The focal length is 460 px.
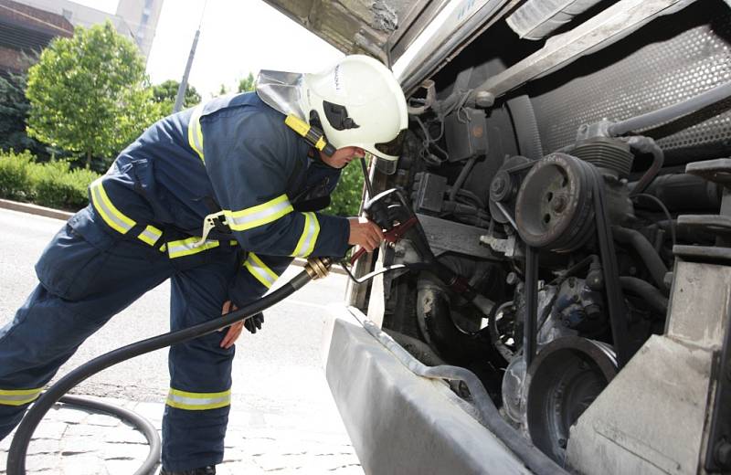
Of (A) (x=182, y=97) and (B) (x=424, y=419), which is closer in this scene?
(B) (x=424, y=419)

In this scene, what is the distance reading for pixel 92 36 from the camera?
15.2 m

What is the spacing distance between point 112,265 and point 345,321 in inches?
42.0

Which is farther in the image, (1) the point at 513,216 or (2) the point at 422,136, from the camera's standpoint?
(2) the point at 422,136

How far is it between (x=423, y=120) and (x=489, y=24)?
0.90 metres

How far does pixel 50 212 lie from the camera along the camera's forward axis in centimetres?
1007

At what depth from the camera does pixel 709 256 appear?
0.83m

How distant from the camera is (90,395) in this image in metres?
2.84

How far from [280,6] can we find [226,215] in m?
1.43

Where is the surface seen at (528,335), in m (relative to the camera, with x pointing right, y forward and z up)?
(0.54, 1.52, -0.32)

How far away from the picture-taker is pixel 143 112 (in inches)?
624

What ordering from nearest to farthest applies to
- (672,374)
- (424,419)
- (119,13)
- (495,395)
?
1. (672,374)
2. (424,419)
3. (495,395)
4. (119,13)

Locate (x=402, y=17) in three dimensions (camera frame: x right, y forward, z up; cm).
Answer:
(18, 228, 108)

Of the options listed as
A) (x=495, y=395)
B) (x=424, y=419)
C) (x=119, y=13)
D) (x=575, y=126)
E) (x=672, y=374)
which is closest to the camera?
(x=672, y=374)

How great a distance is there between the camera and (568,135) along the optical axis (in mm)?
1922

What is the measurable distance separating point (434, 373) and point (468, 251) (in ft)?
3.14

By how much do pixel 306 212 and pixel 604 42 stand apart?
4.27 ft

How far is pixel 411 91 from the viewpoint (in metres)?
2.18

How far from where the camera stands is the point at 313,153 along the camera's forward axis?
2.05m

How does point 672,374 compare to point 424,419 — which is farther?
point 424,419

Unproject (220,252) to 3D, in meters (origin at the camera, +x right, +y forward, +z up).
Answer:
(-0.71, 2.27, -0.07)

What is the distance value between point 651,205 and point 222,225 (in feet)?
5.47

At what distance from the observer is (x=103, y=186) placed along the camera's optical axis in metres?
2.01
